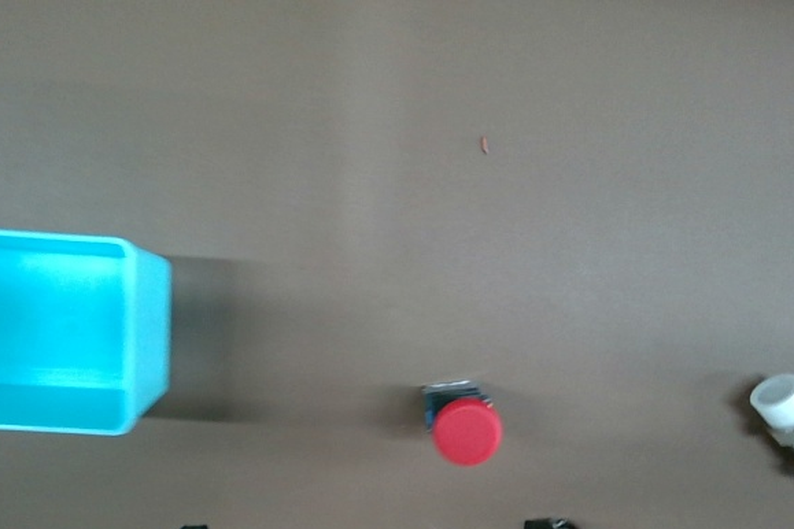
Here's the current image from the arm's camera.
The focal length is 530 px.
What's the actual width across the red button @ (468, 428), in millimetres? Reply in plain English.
The breadth of the red button @ (468, 428) is about 38mm.
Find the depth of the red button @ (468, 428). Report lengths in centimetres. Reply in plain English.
Along the camera's viewing axis, the red button @ (468, 428) is 29.5cm out.
